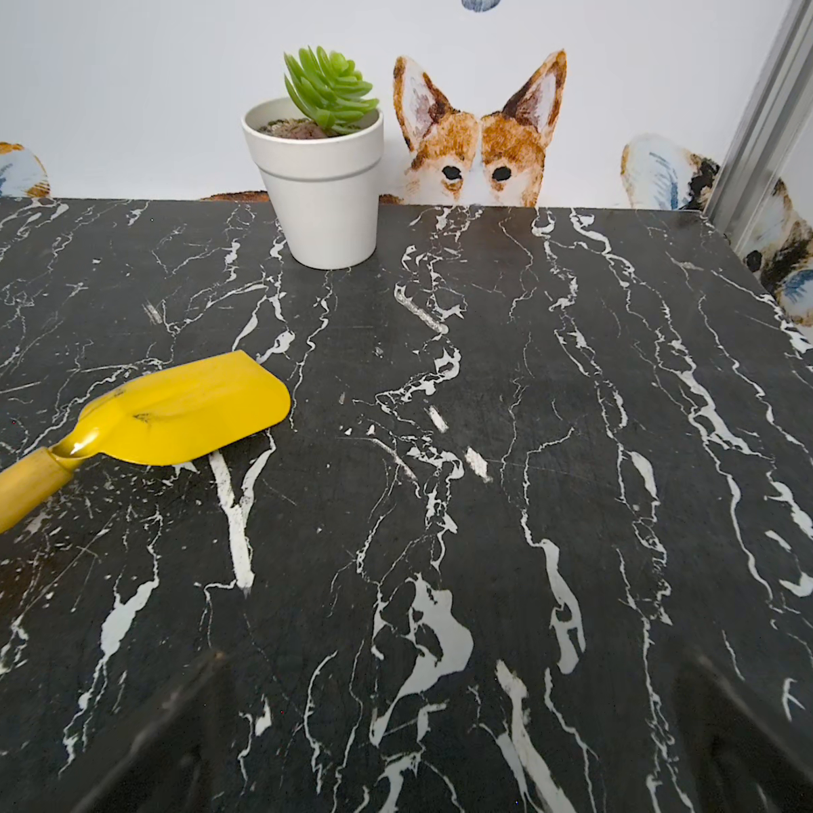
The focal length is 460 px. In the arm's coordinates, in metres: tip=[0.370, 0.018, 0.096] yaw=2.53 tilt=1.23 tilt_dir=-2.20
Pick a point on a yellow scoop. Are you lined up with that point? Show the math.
Yellow scoop: pixel (201, 404)
Spot straight below the gripper: (448, 754)
Gap right in the picture ~ -0.123 m
Gap up in the picture ~ 0.126 m
Picture right, in the arm's axes = (cos(yaw), sin(yaw)) = (cos(2.53), sin(2.53)) = (-0.819, 0.574)
Picture up, in the arm's axes = (-sin(yaw), cos(yaw)) = (-0.574, -0.819)
Move = gap right * picture right + gap up * picture up = -0.123 * (-0.819, 0.574) + 0.126 * (-0.574, -0.819) = (0.028, -0.174) m
New position = tip + move = (0.370, 0.018) + (0.028, -0.174) = (0.398, -0.156) m
Length of the move = sqrt(0.028**2 + (-0.174)**2) = 0.176 m
Lined up (within 0.02 m)? 0.176 >= 0.02, so no
